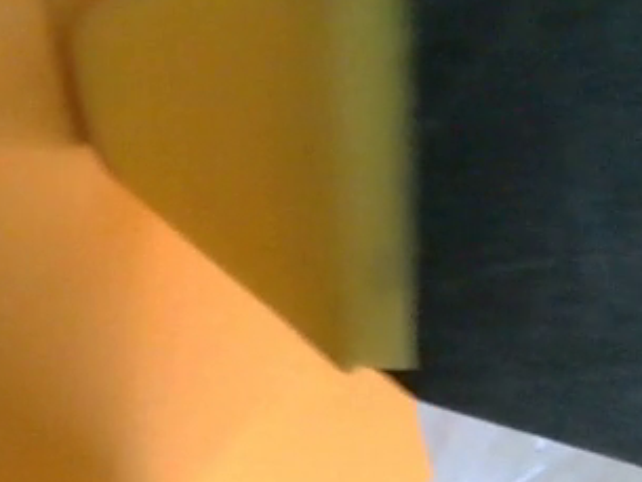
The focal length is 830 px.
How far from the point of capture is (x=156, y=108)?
67 millimetres

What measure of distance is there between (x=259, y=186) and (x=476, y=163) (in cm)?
1.6

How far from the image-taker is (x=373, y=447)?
12.9 cm

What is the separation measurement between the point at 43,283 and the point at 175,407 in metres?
0.025

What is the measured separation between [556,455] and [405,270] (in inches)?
5.23

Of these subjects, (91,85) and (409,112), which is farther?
(91,85)

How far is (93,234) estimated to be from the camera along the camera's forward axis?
0.084 meters

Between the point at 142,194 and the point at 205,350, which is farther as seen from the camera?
the point at 205,350

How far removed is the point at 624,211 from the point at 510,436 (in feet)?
0.378

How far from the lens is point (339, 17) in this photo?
0.049 meters

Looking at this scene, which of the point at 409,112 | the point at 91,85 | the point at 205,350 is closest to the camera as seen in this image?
the point at 409,112

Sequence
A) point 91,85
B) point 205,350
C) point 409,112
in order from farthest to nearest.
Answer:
point 205,350 → point 91,85 → point 409,112

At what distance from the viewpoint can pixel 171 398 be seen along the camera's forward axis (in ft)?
0.317

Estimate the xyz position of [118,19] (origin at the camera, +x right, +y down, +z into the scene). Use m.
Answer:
(-0.017, -0.018, 0.067)

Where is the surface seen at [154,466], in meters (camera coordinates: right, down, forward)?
(-0.020, 0.027, 0.097)

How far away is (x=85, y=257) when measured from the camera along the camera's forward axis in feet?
0.274

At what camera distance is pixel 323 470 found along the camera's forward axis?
121mm

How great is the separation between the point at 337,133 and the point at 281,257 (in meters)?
0.013

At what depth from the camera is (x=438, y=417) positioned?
0.141 m

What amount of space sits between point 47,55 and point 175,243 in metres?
0.026

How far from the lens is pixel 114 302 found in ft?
0.287

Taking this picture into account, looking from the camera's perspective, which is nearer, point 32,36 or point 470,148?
point 470,148

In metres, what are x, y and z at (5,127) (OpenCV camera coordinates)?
(-0.029, -0.011, 0.074)
